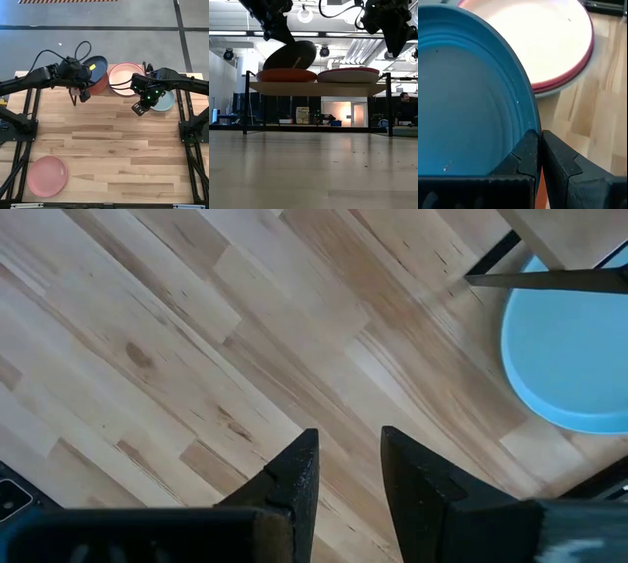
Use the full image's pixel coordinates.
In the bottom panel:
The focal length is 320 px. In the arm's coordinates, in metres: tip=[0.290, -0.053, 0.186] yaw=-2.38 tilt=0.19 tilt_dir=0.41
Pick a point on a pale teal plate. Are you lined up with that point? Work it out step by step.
Pale teal plate: at (568, 346)
Going straight down, the gripper lands at: (371, 346)
Offset right in the image ≈ 0.165 m
Offset up in the image ≈ 0.006 m
Image right, in the arm's axes = (cos(yaw), sin(yaw)) = (cos(-2.38), sin(-2.38)) = (-0.724, -0.690)
Image up, in the arm's axes = (-sin(yaw), cos(yaw)) = (0.690, -0.724)
Move = offset right × image right + offset up × image up = 0.165 × (-0.724, -0.690) + 0.006 × (0.690, -0.724) = (-0.115, -0.118) m
Goal = tip + move = (0.290, -0.053) + (-0.115, -0.118) = (0.175, -0.171) m
Length of the move = √((-0.115)² + (-0.118)²) = 0.165 m
Lined up (within 0.02 m)? 0.165 ≥ 0.02, so no
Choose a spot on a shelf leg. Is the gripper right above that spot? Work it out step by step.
Shelf leg: at (549, 277)
Going straight down, the gripper lands at: (371, 346)
Offset right in the image ≈ 0.079 m
Offset up in the image ≈ 0.056 m
Image right, in the arm's axes = (cos(yaw), sin(yaw)) = (cos(-2.38), sin(-2.38)) = (-0.724, -0.690)
Image up, in the arm's axes = (-sin(yaw), cos(yaw)) = (0.690, -0.724)
Move = offset right × image right + offset up × image up = 0.079 × (-0.724, -0.690) + 0.056 × (0.690, -0.724) = (-0.019, -0.095) m
Goal = tip + move = (0.290, -0.053) + (-0.019, -0.095) = (0.271, -0.148) m
Length of the move = √((-0.019)² + (-0.095)²) = 0.097 m
Lined up (within 0.02 m)? 0.097 ≥ 0.02, so no
